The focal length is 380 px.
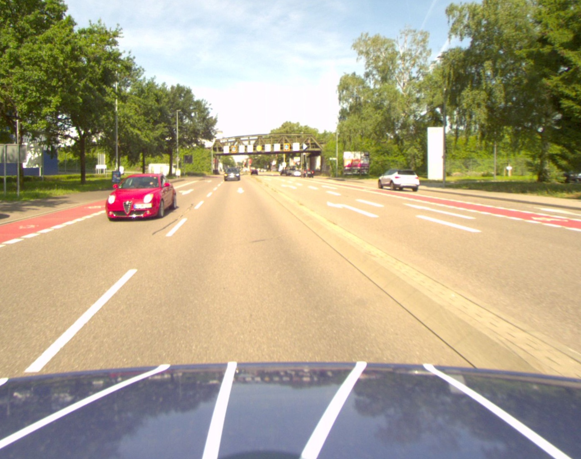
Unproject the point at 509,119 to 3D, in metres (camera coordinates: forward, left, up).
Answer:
(25.24, -13.19, 6.95)

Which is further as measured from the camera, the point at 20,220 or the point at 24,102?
the point at 24,102

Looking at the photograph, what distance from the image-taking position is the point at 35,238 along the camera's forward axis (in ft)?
29.4

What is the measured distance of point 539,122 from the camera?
22.8 meters

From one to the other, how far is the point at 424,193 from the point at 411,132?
2408 centimetres

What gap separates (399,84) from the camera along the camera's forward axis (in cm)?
4897

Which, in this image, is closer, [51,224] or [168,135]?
[51,224]

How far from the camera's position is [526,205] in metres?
20.0

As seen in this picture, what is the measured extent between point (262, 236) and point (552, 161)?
19.7m

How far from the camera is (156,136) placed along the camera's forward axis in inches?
1875

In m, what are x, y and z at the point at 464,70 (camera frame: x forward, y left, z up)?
(28.08, -12.09, 11.40)

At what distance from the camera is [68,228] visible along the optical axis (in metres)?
10.5

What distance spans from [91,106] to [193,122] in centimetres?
4189

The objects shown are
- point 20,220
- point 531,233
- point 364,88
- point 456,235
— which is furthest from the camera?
point 364,88

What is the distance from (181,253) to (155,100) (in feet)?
127

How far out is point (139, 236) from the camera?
9.32 m

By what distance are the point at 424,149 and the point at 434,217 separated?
34.5 metres

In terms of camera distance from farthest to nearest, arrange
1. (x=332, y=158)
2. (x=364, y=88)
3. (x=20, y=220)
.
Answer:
(x=332, y=158), (x=364, y=88), (x=20, y=220)

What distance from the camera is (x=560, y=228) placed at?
12.4 meters

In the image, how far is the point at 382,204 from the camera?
17.8 m

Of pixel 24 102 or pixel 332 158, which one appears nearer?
pixel 24 102

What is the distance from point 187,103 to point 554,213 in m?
51.5

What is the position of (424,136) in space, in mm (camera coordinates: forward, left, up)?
(47342, -15379, 11220)
